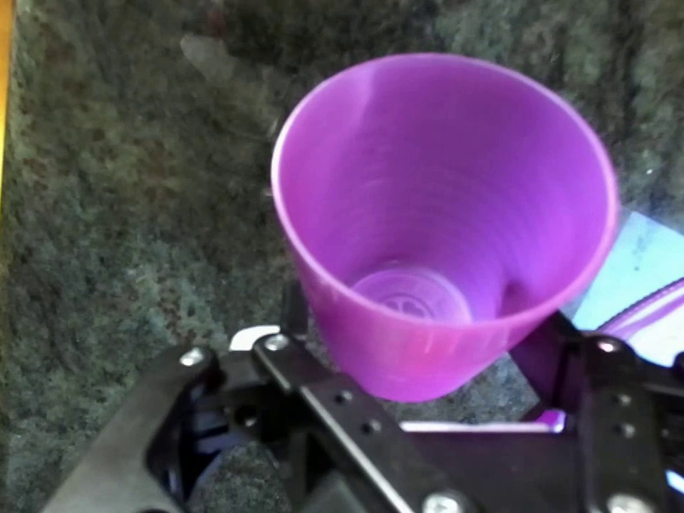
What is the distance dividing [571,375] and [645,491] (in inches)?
1.92

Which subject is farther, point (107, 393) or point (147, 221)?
point (107, 393)

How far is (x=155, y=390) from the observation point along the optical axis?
103 mm

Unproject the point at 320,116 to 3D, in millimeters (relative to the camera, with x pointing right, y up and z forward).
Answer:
(-6, 36, 133)

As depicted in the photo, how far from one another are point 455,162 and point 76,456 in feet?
0.669

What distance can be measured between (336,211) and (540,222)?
0.058m

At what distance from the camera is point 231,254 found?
19.4 centimetres

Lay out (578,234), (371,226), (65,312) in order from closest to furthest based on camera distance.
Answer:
(578,234), (371,226), (65,312)

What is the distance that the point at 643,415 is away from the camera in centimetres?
9.7

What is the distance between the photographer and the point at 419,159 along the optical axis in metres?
0.154

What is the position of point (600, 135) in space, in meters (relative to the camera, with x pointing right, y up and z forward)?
(0.090, 0.042, 0.190)

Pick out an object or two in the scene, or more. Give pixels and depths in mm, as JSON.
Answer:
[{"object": "purple cup", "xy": [442, 206], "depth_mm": 165}]

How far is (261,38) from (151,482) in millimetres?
136

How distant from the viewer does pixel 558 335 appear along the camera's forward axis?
13.5 cm

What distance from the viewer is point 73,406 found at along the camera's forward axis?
21.5 cm

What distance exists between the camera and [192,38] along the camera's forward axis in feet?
0.540

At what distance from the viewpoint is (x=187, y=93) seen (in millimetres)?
171

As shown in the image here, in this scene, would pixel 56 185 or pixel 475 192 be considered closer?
pixel 475 192
